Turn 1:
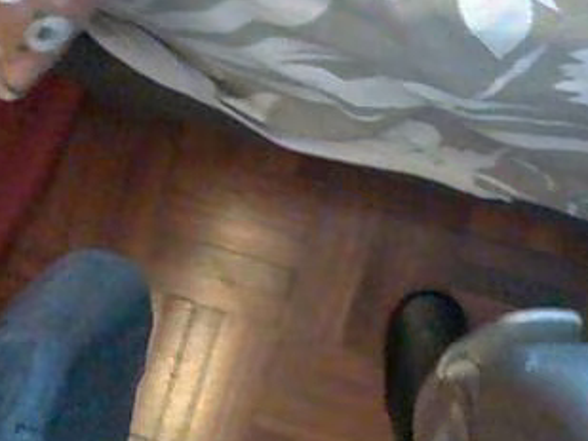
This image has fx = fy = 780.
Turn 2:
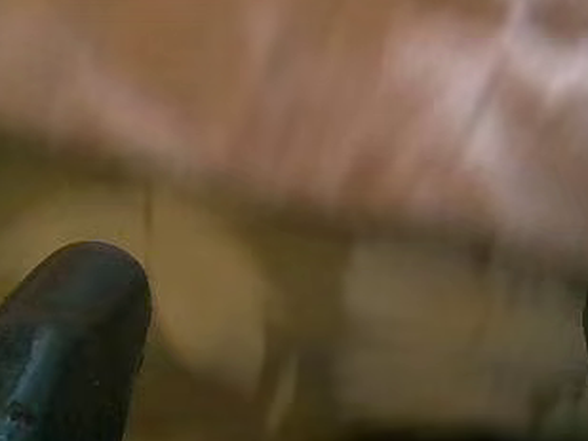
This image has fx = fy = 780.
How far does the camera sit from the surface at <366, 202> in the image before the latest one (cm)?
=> 64.3 cm
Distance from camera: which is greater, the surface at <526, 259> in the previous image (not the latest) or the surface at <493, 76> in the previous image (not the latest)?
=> the surface at <526, 259> in the previous image (not the latest)
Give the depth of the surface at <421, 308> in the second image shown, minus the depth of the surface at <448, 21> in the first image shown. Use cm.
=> -7.6 cm
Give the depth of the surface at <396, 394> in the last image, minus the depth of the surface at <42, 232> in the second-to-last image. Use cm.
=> -48.7 cm
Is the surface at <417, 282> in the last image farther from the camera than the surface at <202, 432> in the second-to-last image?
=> no
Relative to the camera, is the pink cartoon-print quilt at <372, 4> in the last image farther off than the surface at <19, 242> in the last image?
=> no
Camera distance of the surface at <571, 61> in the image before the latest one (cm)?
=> 25.3 cm
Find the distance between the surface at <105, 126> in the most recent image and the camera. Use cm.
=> 16.6 cm
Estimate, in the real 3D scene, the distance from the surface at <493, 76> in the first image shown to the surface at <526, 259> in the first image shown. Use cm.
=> 37.1 cm
